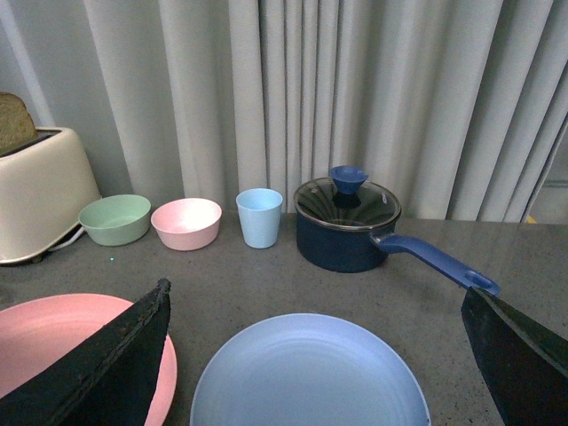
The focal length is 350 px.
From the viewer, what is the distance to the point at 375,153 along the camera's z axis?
64.8 centimetres

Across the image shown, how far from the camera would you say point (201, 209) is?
64.7 centimetres

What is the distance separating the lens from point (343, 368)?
0.386 metres

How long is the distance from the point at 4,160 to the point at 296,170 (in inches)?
17.43

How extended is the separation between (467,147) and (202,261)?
0.502 metres

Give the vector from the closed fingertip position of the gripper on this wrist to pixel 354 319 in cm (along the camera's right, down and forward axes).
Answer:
(8.3, 11.1, 35.9)

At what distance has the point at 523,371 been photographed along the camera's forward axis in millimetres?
78

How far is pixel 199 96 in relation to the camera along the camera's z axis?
23.02 inches

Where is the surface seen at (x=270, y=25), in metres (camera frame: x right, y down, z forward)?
(-0.021, -0.284, 0.519)

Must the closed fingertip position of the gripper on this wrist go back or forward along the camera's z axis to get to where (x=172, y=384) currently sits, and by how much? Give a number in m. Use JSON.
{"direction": "forward", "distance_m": 0.241}

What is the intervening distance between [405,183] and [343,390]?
1.459 feet

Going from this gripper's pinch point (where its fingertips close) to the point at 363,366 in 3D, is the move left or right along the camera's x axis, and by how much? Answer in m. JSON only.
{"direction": "right", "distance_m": 0.079}

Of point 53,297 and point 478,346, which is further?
point 53,297

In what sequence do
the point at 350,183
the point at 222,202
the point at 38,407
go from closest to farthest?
the point at 38,407 < the point at 350,183 < the point at 222,202

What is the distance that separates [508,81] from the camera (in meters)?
0.538

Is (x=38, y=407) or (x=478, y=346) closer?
(x=38, y=407)

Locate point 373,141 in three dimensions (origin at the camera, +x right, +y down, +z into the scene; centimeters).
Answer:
(16.1, -13.8, 64.2)

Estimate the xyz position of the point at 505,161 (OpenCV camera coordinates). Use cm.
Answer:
(39.0, -9.9, 61.8)

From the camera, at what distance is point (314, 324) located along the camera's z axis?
421 millimetres

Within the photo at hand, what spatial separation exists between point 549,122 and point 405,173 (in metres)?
0.237

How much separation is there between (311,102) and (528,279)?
0.436 meters

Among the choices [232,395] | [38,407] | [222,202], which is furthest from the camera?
[222,202]

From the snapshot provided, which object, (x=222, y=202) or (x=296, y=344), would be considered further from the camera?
(x=222, y=202)

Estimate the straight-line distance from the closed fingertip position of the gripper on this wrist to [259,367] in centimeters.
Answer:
31.9

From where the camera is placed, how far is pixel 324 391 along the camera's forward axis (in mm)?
364

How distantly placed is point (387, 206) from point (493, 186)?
25.8 cm

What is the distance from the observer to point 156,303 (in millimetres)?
88
